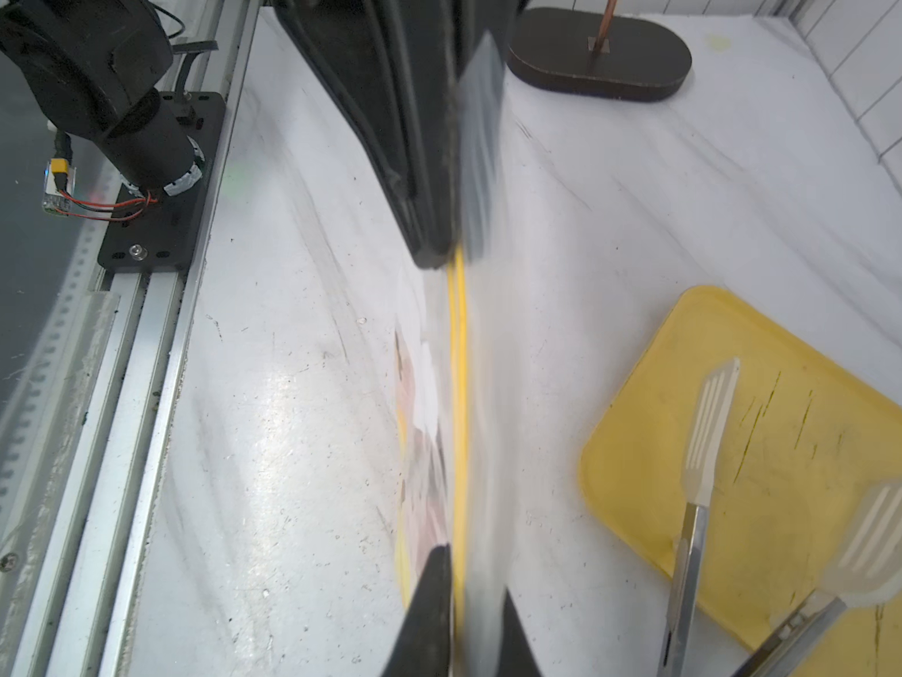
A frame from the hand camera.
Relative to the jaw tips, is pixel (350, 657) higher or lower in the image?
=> Lower
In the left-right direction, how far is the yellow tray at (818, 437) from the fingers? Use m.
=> Right: 0.279 m
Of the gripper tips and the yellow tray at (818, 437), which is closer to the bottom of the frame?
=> The gripper tips
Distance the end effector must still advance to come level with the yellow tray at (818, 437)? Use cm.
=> Approximately 18.0 cm
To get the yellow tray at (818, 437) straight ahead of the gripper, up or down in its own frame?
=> Down
